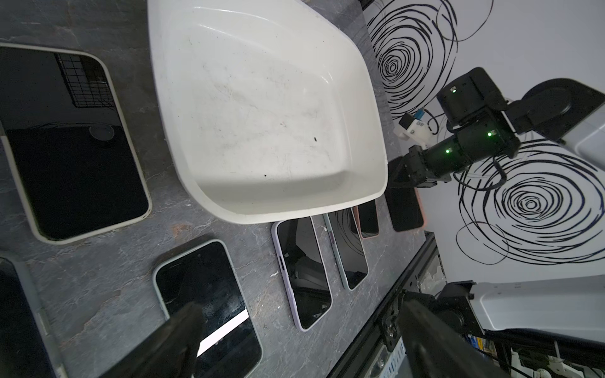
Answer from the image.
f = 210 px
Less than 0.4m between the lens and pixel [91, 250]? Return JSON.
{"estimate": true}

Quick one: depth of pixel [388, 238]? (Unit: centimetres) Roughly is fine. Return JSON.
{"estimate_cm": 51}

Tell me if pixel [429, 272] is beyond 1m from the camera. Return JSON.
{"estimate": false}

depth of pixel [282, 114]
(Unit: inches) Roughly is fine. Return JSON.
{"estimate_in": 14}

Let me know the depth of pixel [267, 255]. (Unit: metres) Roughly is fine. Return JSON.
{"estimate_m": 0.29}

